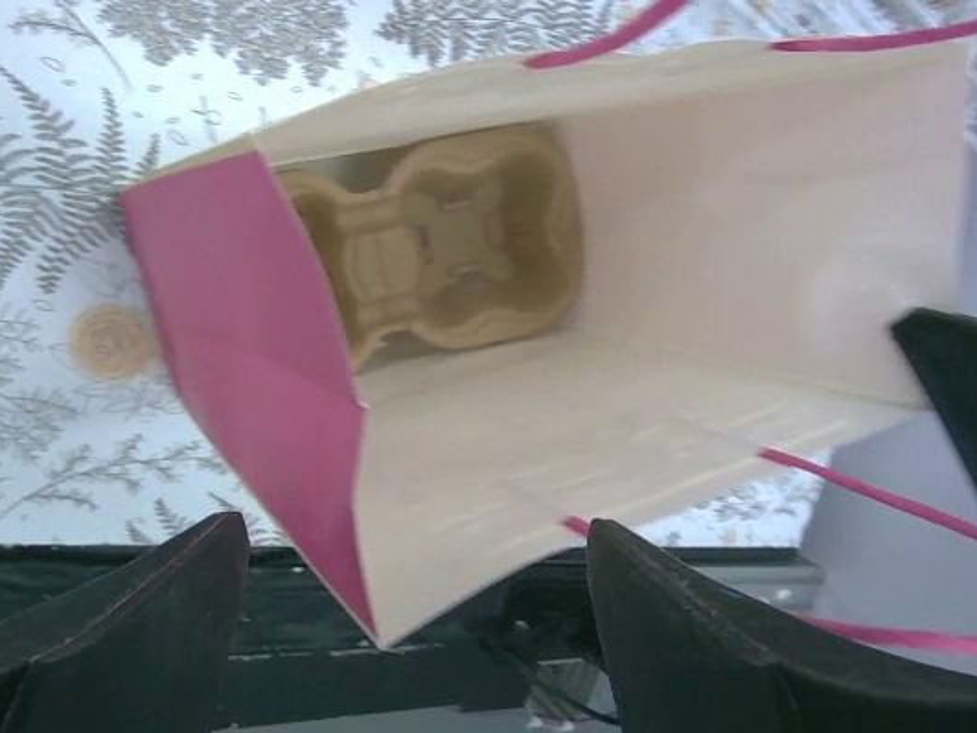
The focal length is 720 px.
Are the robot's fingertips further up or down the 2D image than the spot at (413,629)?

up

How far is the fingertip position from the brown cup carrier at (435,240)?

274 millimetres

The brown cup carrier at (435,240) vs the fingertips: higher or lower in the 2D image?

higher

